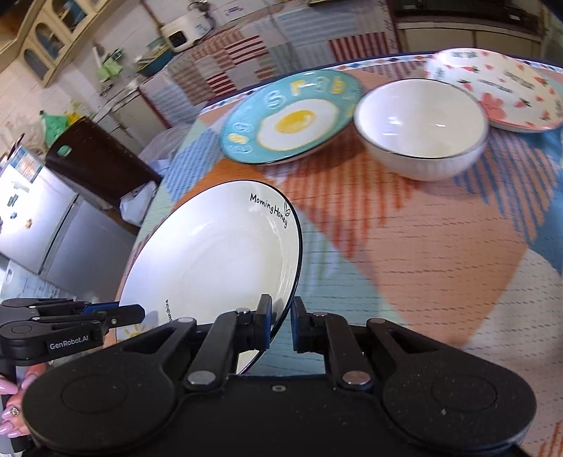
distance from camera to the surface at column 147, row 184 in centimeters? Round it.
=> 111
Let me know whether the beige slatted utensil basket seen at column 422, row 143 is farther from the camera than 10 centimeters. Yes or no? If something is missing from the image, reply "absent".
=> absent
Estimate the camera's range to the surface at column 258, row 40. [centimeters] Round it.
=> 92
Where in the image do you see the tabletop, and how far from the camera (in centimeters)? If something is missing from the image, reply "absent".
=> column 405, row 253, 19 centimeters
